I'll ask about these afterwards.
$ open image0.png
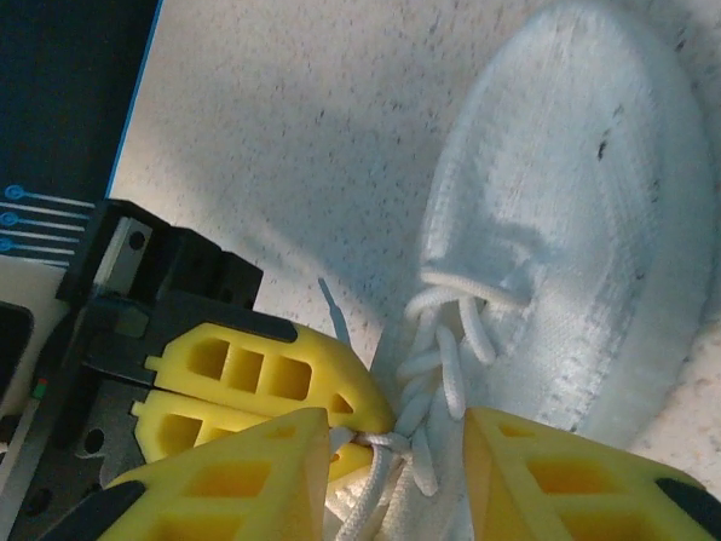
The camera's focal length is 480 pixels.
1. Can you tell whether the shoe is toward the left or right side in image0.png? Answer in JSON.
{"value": "right"}
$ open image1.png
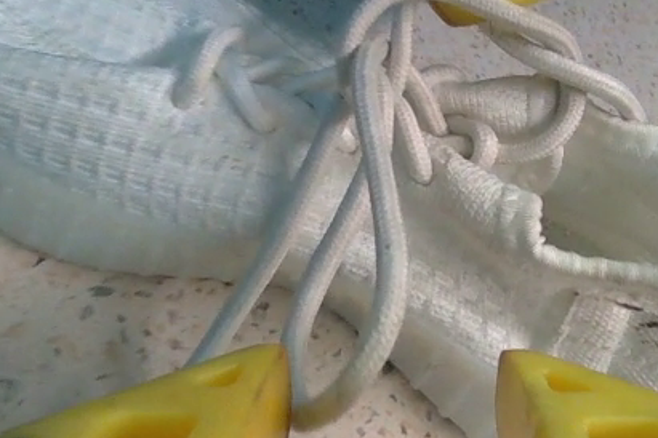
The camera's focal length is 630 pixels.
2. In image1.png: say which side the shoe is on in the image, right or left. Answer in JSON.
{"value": "left"}
